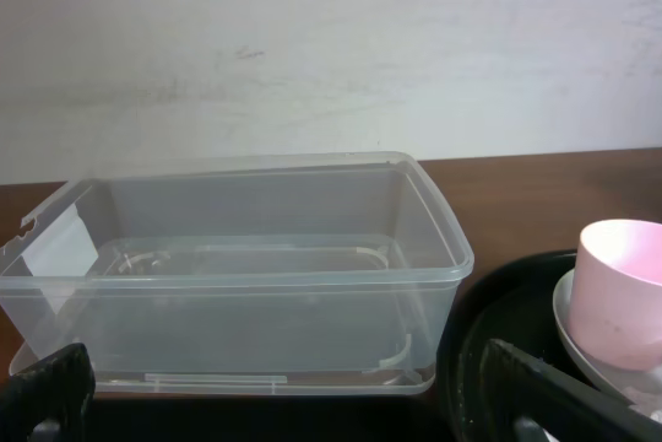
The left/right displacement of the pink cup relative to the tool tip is 21.3 cm right.
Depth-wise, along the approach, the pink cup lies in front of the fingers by 12.9 cm.
